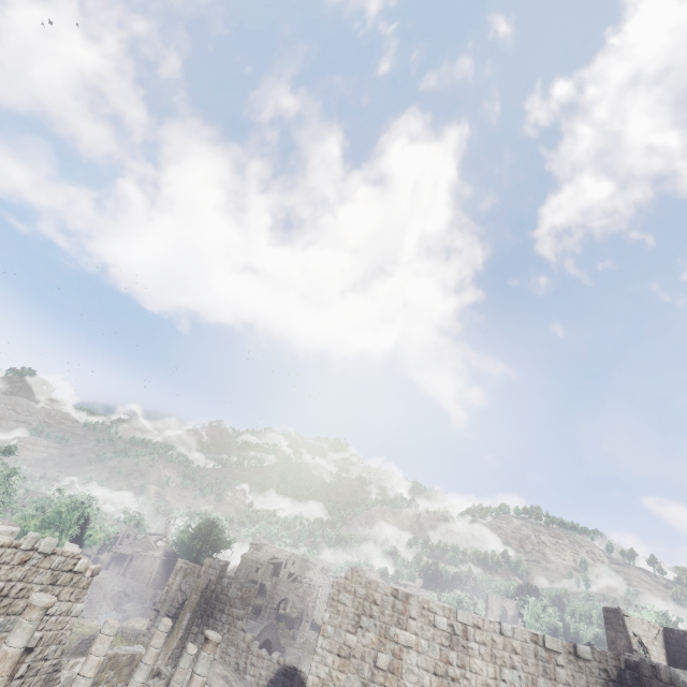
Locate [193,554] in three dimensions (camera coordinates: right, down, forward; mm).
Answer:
(-27832, 39204, 63844)

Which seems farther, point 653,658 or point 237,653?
point 653,658

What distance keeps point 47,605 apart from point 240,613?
1586cm

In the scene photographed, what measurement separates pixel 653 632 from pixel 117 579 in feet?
234

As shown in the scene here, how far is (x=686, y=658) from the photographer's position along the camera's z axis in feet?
89.9

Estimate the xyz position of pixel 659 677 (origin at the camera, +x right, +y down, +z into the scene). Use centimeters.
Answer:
(945, 999, 1027)

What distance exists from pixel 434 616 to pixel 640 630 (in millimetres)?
30432

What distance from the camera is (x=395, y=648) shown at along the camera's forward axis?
12.3 metres

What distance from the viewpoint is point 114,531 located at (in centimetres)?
2962

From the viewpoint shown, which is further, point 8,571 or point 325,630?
point 325,630

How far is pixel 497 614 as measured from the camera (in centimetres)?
7200

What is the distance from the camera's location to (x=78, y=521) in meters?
26.4

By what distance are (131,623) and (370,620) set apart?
41.2 meters

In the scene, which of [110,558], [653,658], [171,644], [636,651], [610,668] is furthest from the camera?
[110,558]

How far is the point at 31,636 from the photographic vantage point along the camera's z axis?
853 centimetres

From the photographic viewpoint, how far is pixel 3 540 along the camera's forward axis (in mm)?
10164

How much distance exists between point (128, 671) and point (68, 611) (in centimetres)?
661

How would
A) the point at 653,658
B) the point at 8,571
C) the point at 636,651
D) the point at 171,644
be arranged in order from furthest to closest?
the point at 653,658
the point at 636,651
the point at 171,644
the point at 8,571

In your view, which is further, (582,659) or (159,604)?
(159,604)

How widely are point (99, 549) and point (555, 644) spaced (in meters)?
83.7

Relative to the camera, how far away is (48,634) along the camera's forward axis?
39.0ft

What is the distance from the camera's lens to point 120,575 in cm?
6141

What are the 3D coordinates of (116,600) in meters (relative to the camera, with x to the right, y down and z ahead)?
(-35.13, 39.78, 53.16)
